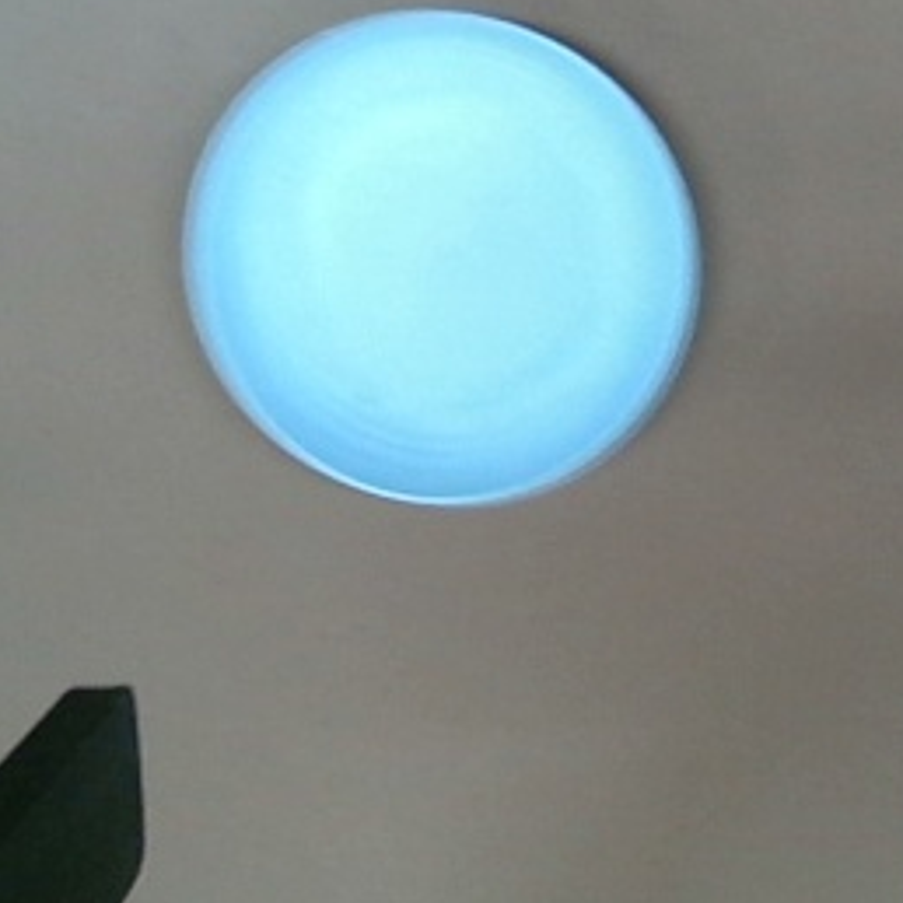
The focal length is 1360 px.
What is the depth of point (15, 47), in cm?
55.0
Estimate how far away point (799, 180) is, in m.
0.56
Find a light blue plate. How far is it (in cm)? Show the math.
Pixel: (439, 218)
Edges: (187, 257), (698, 257)
Size in the image = 698 - 187 = 511 px
Real size ≈ 20.4 cm
Depth = focal length · real size / size in the image = 1360 · 20.4 / 511 = 54.3 cm
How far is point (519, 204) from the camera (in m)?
0.55
